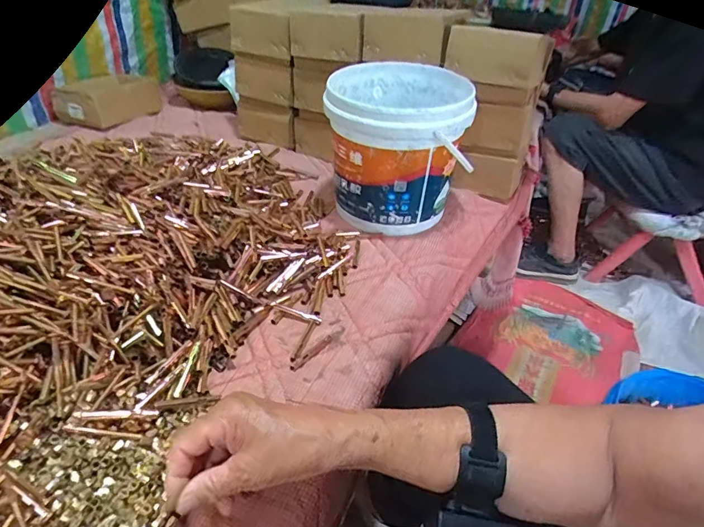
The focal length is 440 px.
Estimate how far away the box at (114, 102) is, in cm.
98.6
